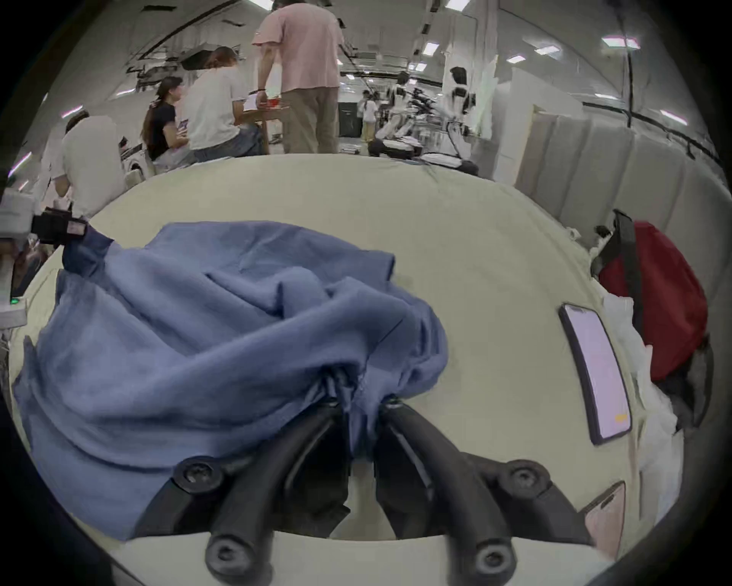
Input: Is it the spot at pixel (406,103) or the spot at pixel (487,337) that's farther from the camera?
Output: The spot at pixel (406,103).
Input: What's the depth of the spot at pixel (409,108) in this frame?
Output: 2.31 metres.
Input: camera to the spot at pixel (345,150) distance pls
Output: 3.54 metres.
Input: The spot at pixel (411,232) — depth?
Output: 0.27 metres.
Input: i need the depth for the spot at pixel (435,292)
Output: 0.19 metres.
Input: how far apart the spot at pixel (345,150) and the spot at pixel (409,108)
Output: 1.58 metres.
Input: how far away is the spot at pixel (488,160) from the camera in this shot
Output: 2.24 metres.
